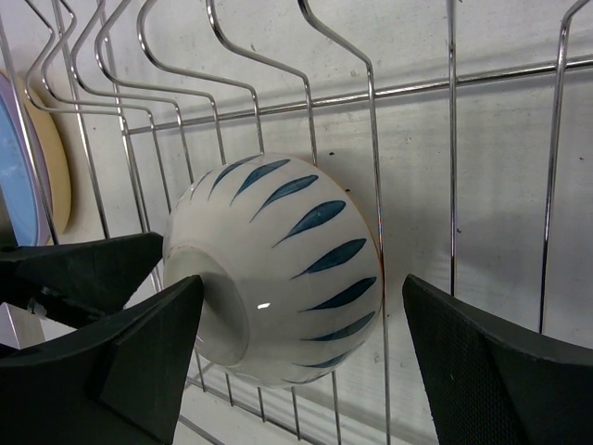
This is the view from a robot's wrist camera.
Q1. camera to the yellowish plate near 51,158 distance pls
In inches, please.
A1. 14

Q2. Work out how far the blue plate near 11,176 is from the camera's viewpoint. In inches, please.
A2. 17

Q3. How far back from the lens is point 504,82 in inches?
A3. 5

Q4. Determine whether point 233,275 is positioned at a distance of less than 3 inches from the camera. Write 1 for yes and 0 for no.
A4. 0

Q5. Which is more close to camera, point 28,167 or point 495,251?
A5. point 495,251

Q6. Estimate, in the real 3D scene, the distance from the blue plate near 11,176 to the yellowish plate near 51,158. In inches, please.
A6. 5

